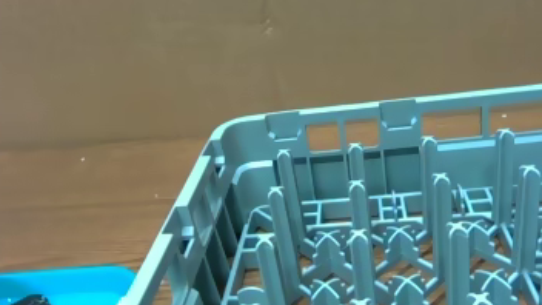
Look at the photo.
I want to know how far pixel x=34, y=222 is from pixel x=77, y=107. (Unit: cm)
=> That's roughly 20.6 cm.
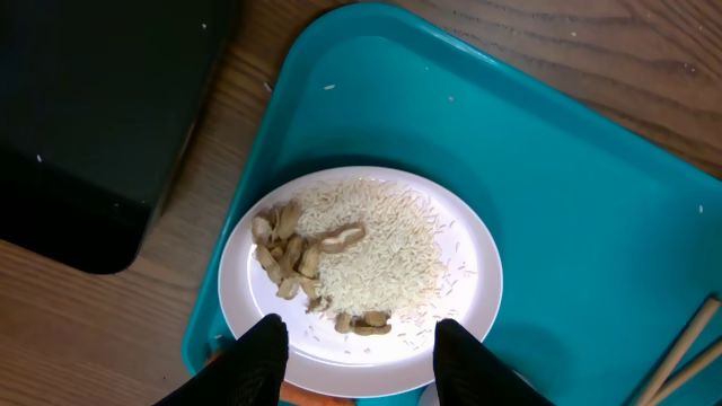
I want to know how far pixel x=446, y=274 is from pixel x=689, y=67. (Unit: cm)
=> That's roughly 18.5 cm.
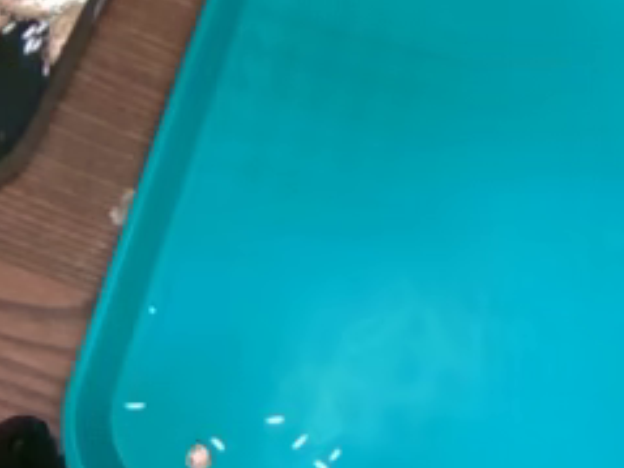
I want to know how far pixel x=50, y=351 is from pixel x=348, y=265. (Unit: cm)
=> That's roughly 11.2 cm.
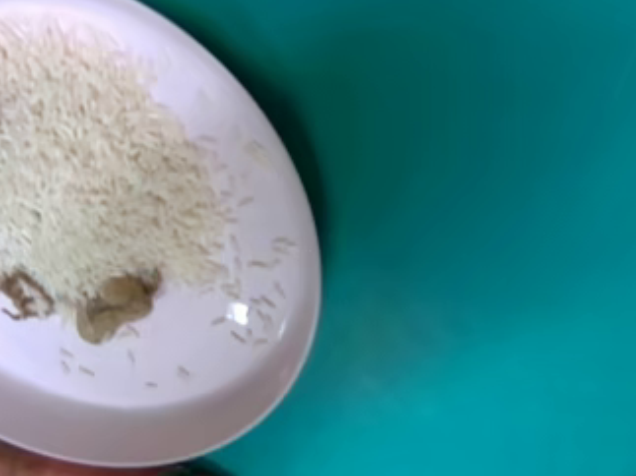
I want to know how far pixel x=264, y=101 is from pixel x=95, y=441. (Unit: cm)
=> That's roughly 15.7 cm.
